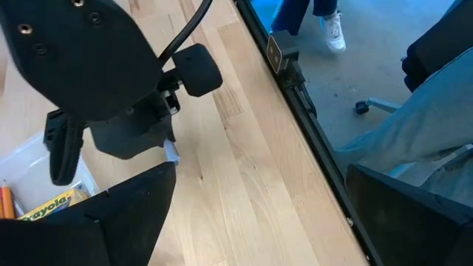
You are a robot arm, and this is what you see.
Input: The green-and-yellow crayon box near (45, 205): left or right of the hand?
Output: I'd say left.
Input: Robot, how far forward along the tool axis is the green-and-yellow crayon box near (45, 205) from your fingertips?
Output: 137 mm or so.
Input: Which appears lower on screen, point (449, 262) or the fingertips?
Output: In the image, point (449, 262) appears lower than the fingertips.
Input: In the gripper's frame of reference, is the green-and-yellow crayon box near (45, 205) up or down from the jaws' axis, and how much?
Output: You'd move 118 mm down.
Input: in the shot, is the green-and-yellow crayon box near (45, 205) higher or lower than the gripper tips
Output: The green-and-yellow crayon box near (45, 205) is lower in the shot.
